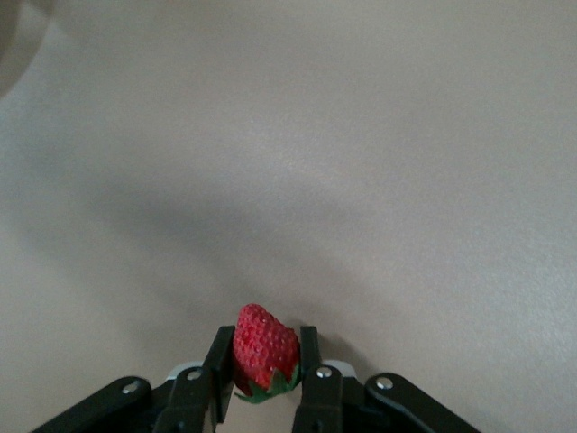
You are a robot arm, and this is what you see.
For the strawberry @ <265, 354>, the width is 2.6 centimeters.
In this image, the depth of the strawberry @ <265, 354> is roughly 13.2 centimeters.
